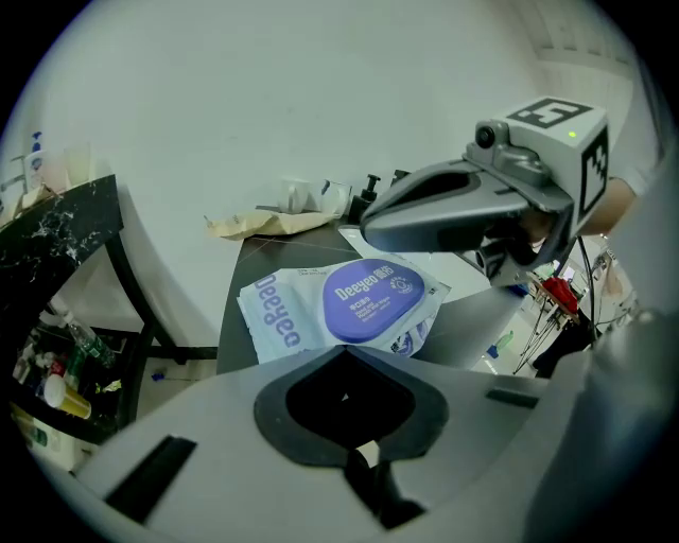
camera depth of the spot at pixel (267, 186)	36 centimeters.
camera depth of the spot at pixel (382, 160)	43 centimeters.
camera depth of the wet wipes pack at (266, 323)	11 centimeters.
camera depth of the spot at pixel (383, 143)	40 centimeters.
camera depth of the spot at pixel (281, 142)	31 centimeters.
